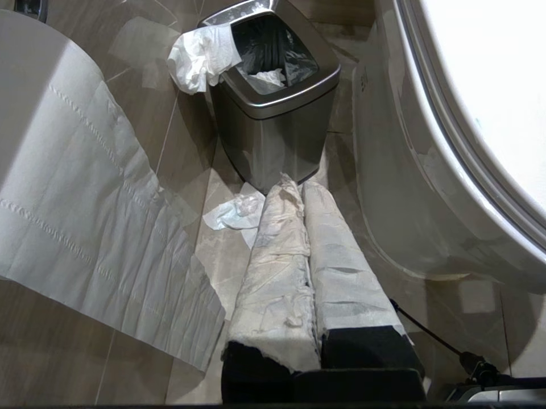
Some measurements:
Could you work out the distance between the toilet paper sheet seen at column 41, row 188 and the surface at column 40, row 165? The Euclidean distance from the toilet paper sheet seen at column 41, row 188 to the surface at column 40, row 165 measures 0.9 cm.
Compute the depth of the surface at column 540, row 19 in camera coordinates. The surface at column 540, row 19 is at a depth of 38.3 cm.
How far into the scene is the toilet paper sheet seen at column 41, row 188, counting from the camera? The depth of the toilet paper sheet seen at column 41, row 188 is 14.4 cm.
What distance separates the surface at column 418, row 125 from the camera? Looking through the camera, the surface at column 418, row 125 is about 40.2 cm away.
